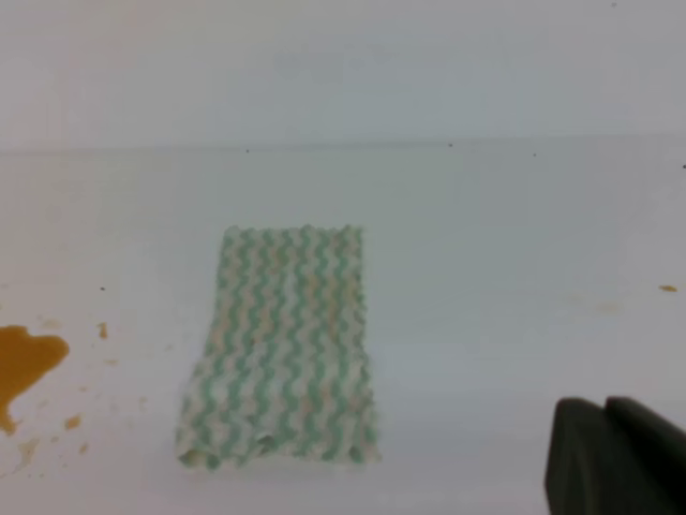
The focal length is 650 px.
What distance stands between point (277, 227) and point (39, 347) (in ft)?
0.641

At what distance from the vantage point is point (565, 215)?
20.97 inches

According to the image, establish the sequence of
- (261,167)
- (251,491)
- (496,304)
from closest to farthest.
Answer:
(251,491) < (496,304) < (261,167)

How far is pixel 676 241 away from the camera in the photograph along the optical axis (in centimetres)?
49.7

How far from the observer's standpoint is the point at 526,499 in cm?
33.3

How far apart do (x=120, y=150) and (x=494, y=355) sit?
1.294 feet

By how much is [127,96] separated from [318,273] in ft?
0.880

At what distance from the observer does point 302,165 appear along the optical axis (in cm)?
59.8

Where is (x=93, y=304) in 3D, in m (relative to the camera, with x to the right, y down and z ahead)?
(-0.159, 0.018, 0.439)

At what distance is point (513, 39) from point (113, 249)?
375mm

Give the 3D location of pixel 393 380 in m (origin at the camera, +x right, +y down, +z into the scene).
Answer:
(0.038, 0.063, 0.393)

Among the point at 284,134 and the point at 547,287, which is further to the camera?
the point at 284,134

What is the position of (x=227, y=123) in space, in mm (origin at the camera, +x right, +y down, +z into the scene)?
(-97, -144, 615)

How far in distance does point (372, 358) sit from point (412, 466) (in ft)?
0.257

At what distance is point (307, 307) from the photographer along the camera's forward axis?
0.436m

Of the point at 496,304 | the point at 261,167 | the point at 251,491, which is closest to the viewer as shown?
the point at 251,491

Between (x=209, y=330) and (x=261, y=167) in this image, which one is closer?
(x=209, y=330)

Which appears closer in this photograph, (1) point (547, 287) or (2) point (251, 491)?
(2) point (251, 491)

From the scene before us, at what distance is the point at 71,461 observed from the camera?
342 millimetres

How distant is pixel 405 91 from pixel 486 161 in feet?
0.321

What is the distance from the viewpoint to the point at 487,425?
14.54 inches

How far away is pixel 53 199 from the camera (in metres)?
0.540

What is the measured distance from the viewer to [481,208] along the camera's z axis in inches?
21.43
